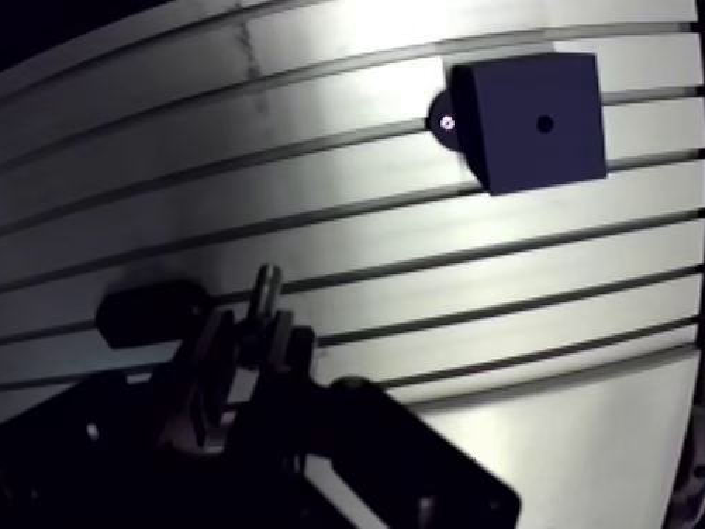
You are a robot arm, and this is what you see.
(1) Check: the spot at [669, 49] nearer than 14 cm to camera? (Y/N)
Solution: N
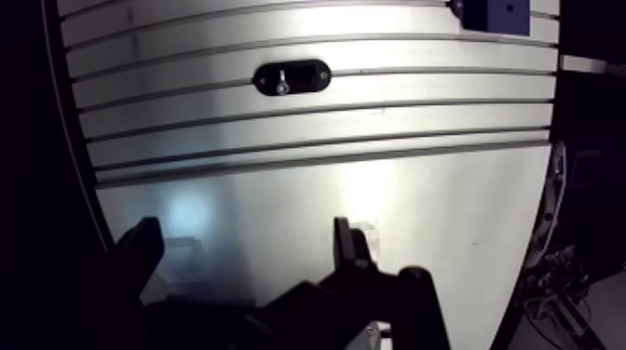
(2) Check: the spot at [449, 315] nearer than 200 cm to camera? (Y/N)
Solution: Y
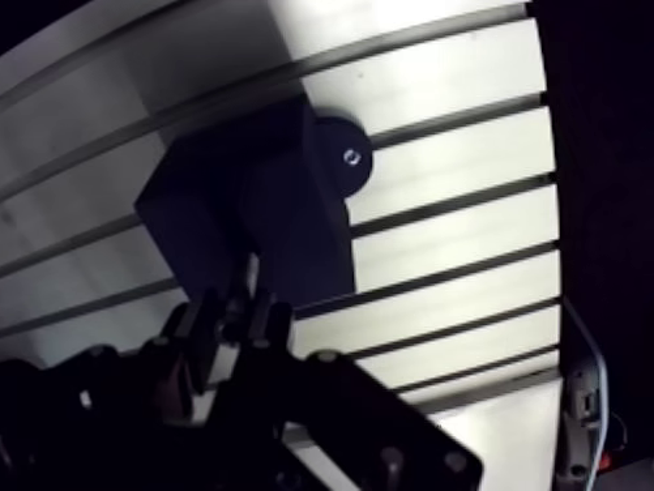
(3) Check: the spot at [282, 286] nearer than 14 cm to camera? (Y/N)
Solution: N
